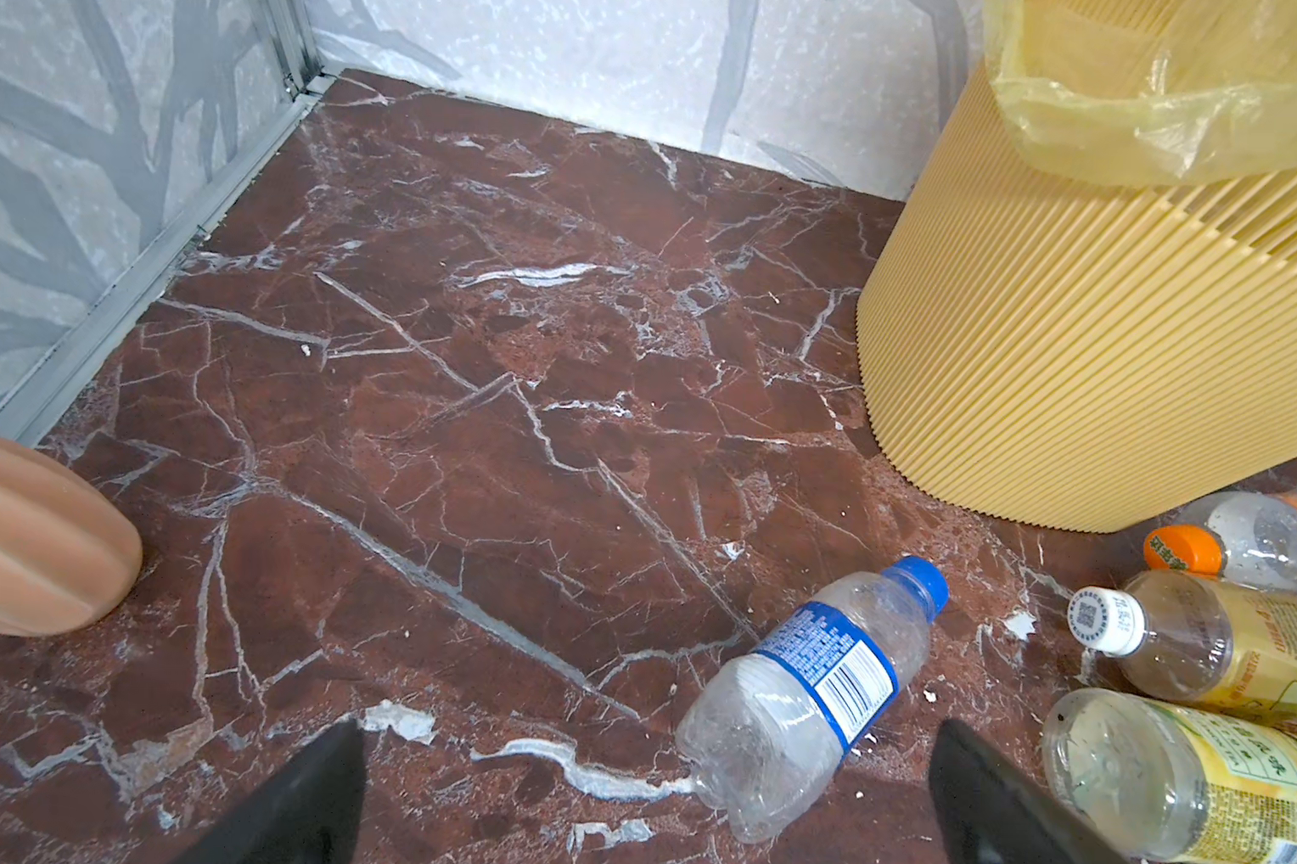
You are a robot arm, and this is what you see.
Camera's view: is leftward or rightward the way to push the yellow cap at <1187, 549> so it ends up touching the blue-capped bottle at <775, 722>? Leftward.
For someone opposite the camera, to bring the blue-capped bottle at <775, 722> closer to the yellow cap at <1187, 549>, should I say move it to your right or left? Left.
